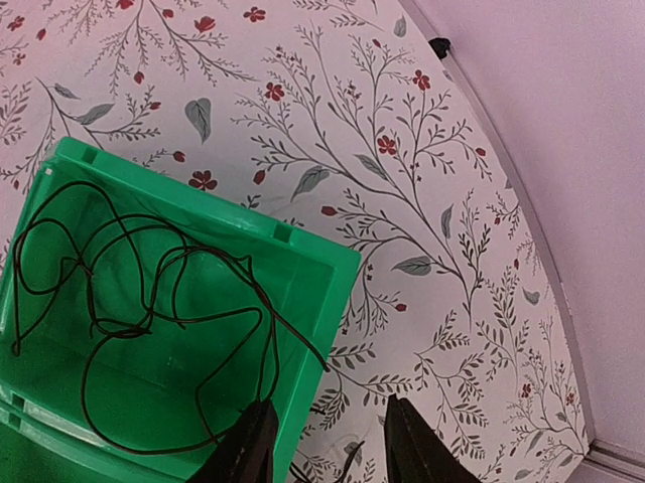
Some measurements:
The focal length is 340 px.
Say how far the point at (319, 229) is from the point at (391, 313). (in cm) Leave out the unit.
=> 7.6
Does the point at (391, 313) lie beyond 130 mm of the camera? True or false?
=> True
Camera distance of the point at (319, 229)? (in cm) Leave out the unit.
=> 22.3
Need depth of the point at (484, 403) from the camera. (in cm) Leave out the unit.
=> 25.0
